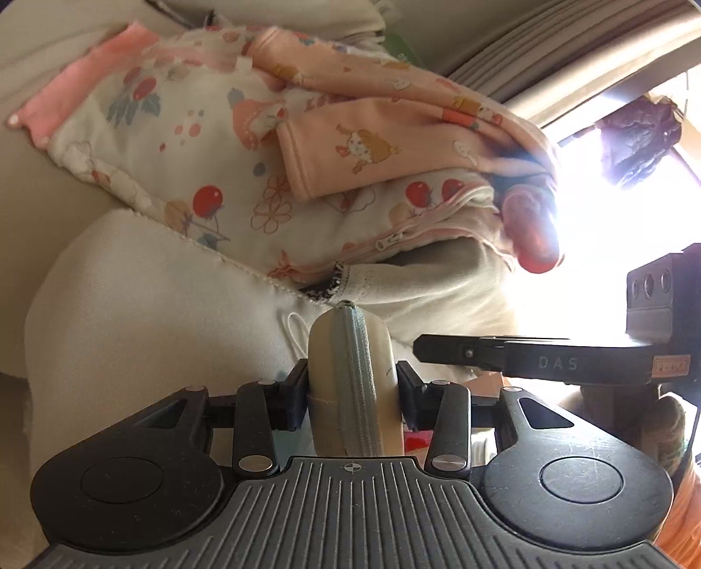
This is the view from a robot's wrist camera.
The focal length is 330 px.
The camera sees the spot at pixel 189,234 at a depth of two hundred forty-eight millimetres.
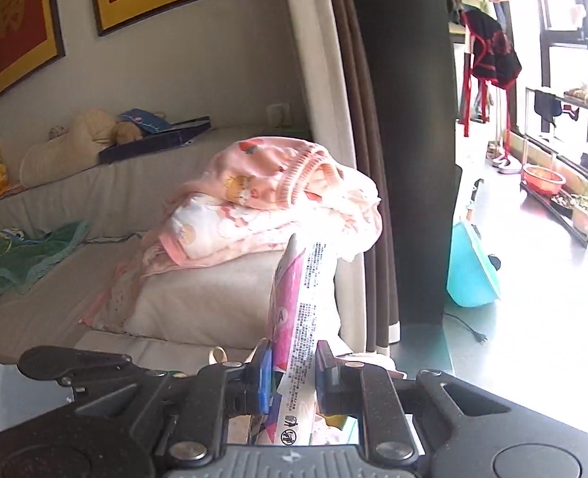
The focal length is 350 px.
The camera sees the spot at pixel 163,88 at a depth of one thousand one hundred sixty-seven millimetres.
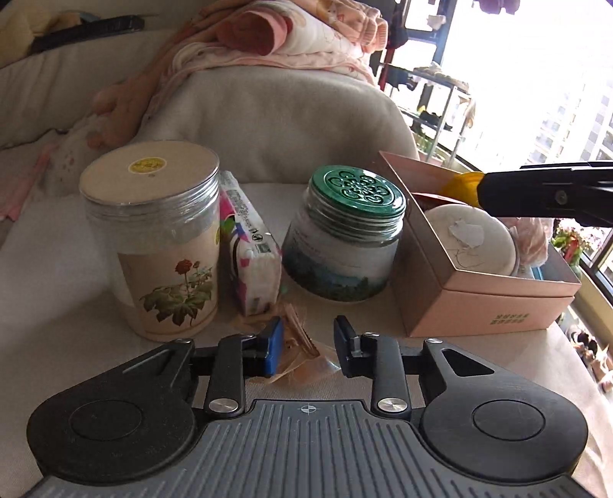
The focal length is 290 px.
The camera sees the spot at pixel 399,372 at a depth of seventy-four millimetres.
